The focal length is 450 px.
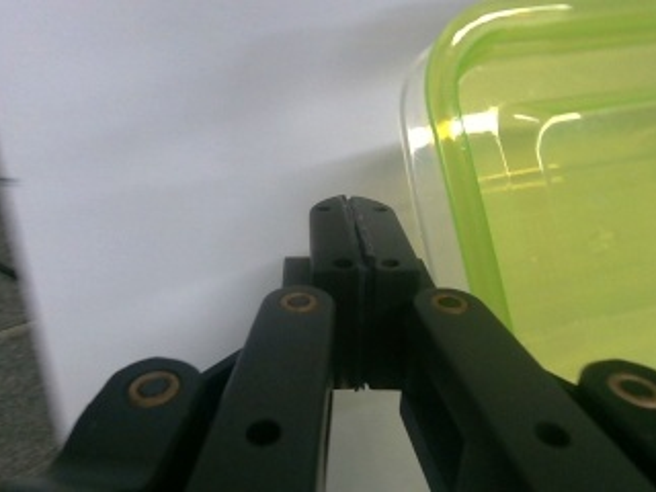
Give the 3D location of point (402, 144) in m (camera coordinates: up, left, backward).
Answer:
(0.031, -0.023, -0.136)

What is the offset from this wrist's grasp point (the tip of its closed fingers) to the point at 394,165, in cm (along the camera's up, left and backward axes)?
(2.0, -1.8, -2.6)

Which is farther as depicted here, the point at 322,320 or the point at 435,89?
the point at 435,89

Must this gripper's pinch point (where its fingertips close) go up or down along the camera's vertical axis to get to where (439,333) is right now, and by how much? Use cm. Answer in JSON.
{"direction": "down", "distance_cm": 1.8}

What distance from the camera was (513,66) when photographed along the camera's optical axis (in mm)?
142

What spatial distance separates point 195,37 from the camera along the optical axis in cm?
12.9

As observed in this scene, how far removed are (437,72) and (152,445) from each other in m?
0.129

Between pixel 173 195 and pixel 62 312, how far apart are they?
42 millimetres

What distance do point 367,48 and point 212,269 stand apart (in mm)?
83

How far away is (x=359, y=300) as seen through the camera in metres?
0.081

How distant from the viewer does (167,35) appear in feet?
0.417

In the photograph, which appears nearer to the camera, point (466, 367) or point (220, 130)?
point (466, 367)

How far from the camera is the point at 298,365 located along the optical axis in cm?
6.0

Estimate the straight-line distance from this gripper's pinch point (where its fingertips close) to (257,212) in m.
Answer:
0.029

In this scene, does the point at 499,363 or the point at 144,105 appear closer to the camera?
the point at 499,363

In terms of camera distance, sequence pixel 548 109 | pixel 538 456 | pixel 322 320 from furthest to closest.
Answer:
pixel 548 109 → pixel 322 320 → pixel 538 456

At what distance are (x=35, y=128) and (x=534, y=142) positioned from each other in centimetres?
14.6

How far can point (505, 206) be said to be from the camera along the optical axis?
0.447 feet

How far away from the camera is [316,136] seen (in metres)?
0.132

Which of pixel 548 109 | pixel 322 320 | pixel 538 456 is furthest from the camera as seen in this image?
pixel 548 109

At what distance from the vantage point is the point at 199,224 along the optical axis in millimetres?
122

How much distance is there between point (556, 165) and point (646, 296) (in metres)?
0.050

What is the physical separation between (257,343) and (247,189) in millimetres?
70

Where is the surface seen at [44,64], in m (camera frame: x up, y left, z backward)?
(0.050, 0.079, -0.120)

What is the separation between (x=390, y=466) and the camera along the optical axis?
0.411 ft

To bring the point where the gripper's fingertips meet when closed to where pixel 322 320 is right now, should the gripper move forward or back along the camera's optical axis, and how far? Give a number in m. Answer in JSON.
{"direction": "back", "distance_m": 0.037}

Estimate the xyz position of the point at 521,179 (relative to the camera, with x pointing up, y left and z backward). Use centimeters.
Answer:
(2.1, -6.0, -13.9)
